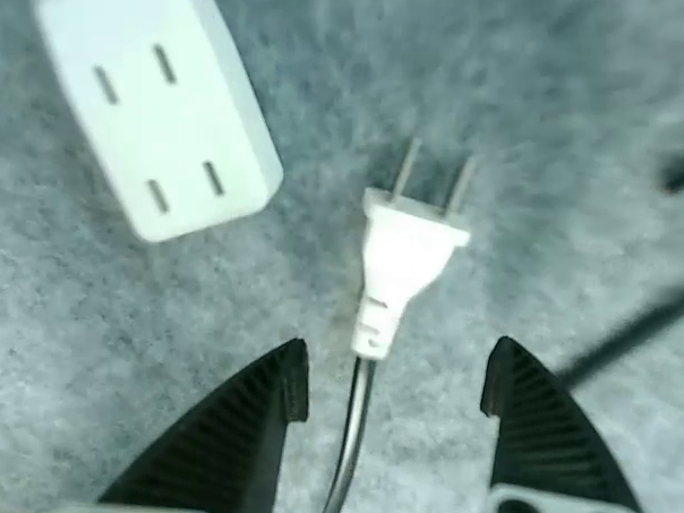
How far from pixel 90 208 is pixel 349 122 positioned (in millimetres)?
65

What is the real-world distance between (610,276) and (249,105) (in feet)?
0.303

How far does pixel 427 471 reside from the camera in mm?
156

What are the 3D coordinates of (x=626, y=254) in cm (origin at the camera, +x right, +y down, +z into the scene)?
(6.7, -0.1, 11.9)

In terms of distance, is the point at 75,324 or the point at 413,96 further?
the point at 75,324

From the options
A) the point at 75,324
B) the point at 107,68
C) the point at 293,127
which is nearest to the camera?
the point at 107,68

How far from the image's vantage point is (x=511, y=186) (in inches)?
4.48

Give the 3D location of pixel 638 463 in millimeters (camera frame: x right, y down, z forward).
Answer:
(87, 61, 149)

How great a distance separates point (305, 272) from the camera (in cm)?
12.7

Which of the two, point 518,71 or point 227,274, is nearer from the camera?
point 518,71

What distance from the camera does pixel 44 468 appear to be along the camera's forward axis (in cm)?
16.3

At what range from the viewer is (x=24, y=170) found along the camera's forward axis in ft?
0.390

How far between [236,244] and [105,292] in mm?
38

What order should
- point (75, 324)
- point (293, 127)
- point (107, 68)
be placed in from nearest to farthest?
point (107, 68) → point (293, 127) → point (75, 324)

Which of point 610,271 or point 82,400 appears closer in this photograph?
point 610,271

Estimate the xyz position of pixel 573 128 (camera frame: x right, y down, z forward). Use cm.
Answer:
(4.9, -2.7, 10.8)

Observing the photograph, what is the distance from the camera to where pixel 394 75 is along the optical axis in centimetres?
10.5

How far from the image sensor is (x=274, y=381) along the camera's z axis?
10.9cm

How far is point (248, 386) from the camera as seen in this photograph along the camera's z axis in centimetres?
10.6

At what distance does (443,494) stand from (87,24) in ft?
0.507

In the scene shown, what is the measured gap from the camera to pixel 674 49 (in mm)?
100

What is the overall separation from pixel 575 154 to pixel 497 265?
3.0 cm

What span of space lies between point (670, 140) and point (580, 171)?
0.019m
